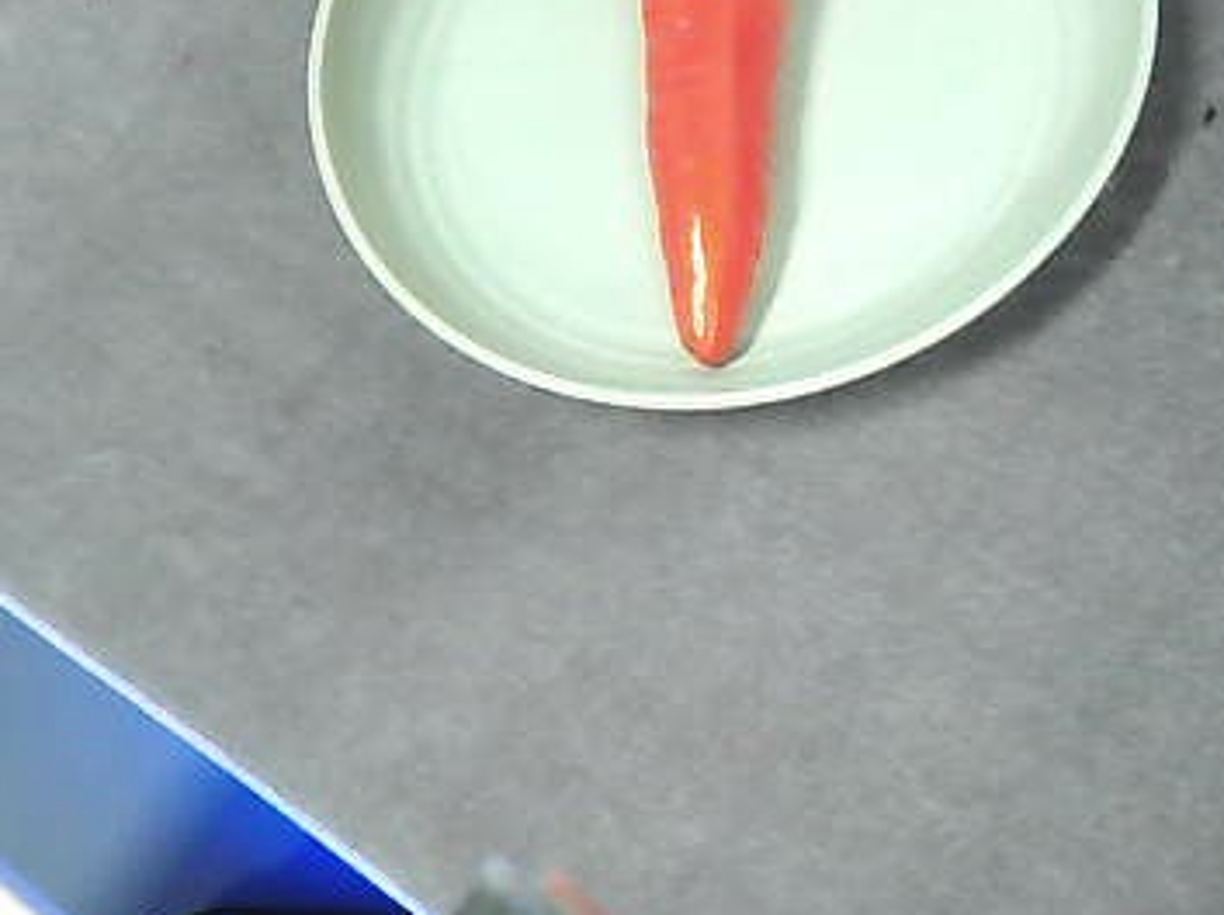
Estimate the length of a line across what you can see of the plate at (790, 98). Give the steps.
Actual size ~ 19.3 cm
Endpoints: (310, 98), (1142, 98)
Size in the image = 1142 - 310 = 832 px
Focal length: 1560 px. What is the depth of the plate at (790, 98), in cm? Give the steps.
Depth = focal length * actual size / size in the image = 1560 * 19.3 / 832 = 36.2 cm
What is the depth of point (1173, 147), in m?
0.363
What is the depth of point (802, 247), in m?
0.370
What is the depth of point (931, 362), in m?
0.359
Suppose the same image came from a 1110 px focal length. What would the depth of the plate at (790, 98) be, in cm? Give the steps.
Depth = focal length * actual size / size in the image = 1110 * 19.3 / 832 = 25.7 cm
